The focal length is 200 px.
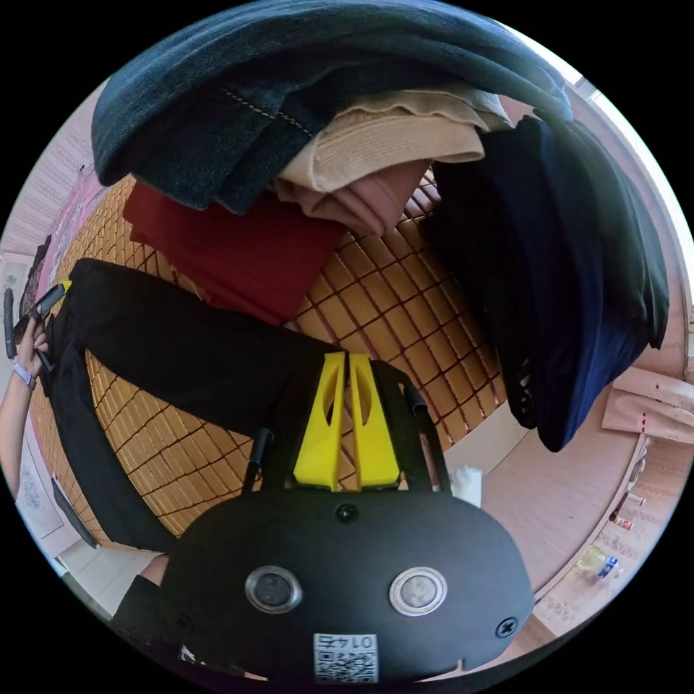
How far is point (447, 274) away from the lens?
0.701 feet

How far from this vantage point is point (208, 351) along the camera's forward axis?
17.9cm

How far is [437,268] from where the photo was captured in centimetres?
21.3

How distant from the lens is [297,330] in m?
0.20

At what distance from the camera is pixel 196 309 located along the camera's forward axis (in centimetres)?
18.0

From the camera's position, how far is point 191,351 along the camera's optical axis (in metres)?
0.18

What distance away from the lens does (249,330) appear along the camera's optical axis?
18.7cm

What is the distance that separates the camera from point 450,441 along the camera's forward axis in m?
0.22

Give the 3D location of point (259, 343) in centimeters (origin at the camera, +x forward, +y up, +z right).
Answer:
(18.7, 0.8, -8.5)

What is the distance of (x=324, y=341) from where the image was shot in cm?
20.3
